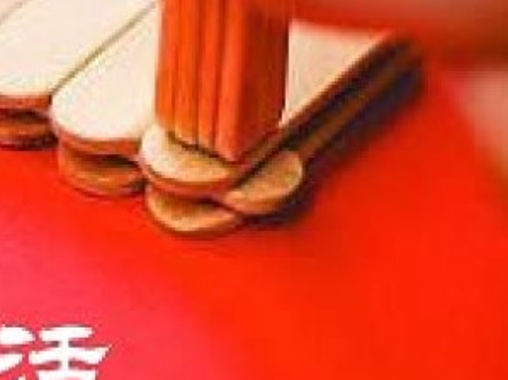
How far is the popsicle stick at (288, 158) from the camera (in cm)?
41.7
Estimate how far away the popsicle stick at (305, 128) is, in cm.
42.2
